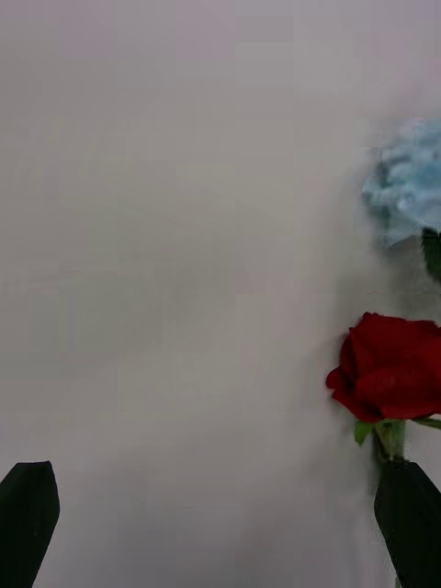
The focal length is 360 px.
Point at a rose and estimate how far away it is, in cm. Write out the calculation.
Pixel: (378, 366)
Opposite edges: (383, 316), (383, 418)
Span in the image = 418 − 316 = 102 px
True span ≈ 6.3 cm
Distance from the camera = focal length × true span / span in the image = 360 × 6.3 / 102 = 22.2 cm
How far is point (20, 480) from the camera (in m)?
0.088
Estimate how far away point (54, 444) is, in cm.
17.2
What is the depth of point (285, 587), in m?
0.216
